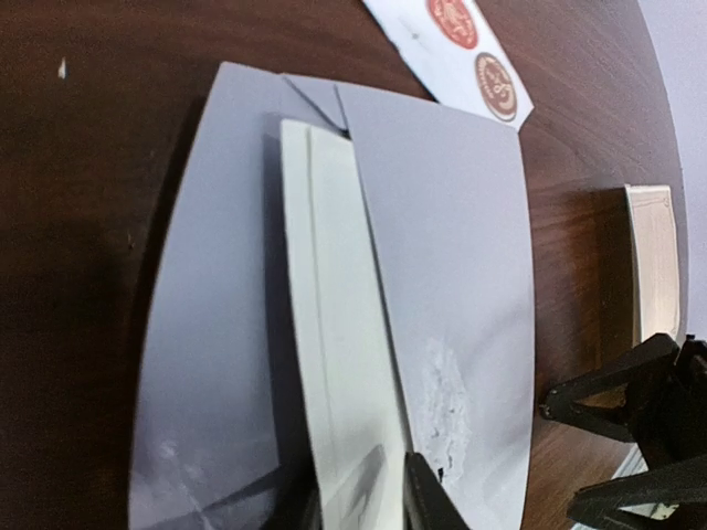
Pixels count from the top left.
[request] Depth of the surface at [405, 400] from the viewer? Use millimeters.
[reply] around 112 mm
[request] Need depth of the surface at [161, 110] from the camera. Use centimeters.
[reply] around 7 cm
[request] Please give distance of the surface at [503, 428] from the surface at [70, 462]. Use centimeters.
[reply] around 15 cm
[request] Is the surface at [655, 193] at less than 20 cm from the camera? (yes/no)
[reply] no
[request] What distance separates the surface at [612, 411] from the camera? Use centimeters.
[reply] around 17 cm
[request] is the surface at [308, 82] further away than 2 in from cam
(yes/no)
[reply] yes
